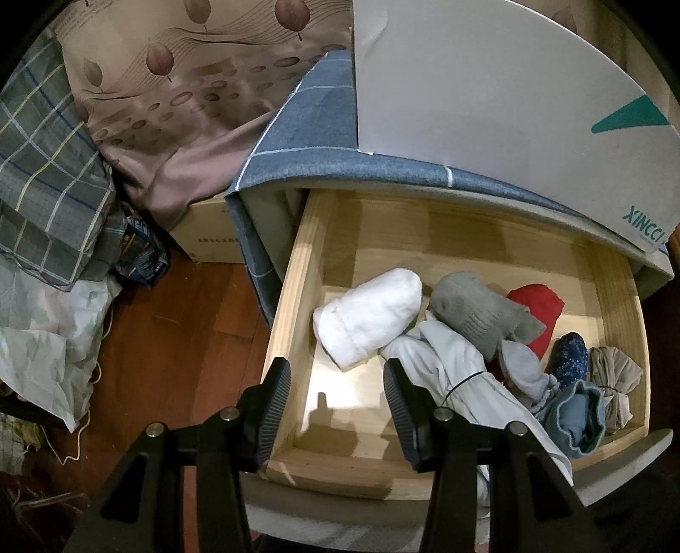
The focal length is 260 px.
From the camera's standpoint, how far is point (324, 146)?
0.489 feet

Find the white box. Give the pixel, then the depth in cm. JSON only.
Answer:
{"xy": [489, 94], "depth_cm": 8.6}

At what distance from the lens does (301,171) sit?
137mm

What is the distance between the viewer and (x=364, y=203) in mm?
304

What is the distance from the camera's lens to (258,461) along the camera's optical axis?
0.063 meters

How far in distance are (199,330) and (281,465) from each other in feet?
1.844

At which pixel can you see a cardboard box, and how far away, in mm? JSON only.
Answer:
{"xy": [208, 238], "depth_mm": 565}

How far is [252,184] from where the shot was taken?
5.62 inches

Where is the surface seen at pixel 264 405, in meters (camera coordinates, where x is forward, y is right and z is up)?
(0.081, -0.025, -0.038)

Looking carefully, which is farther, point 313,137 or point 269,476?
point 313,137

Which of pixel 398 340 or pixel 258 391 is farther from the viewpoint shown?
pixel 398 340

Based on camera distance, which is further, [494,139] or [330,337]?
[330,337]

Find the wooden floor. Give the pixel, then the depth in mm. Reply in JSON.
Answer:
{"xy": [179, 362], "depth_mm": 561}

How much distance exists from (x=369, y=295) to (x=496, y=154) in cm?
13.7

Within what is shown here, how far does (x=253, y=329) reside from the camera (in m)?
0.588

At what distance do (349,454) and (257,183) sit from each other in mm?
219

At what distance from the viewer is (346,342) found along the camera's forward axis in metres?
0.201

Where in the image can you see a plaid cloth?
[43,179]

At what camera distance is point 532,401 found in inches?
5.46

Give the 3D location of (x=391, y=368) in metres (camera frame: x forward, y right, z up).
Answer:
(0.105, 0.023, -0.032)

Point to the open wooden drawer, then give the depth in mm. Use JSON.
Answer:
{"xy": [298, 272], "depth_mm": 189}

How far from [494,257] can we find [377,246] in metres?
0.142

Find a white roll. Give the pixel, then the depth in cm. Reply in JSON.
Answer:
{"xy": [368, 317], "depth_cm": 19.8}
